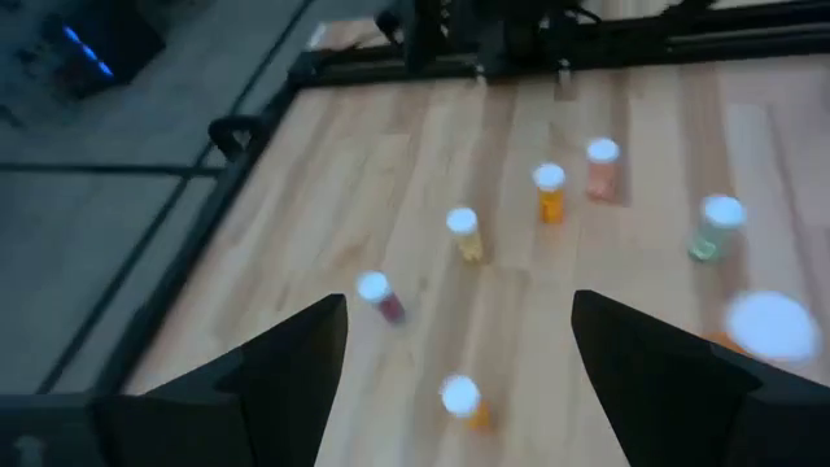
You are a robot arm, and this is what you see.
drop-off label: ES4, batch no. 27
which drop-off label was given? The drop-off label is ES4.
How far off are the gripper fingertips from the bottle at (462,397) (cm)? Approximately 20.8 cm.
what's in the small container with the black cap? No black cap, the caps are white.
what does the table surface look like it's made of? Light wood planks
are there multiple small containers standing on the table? Yes, several small containers are standing on the table.
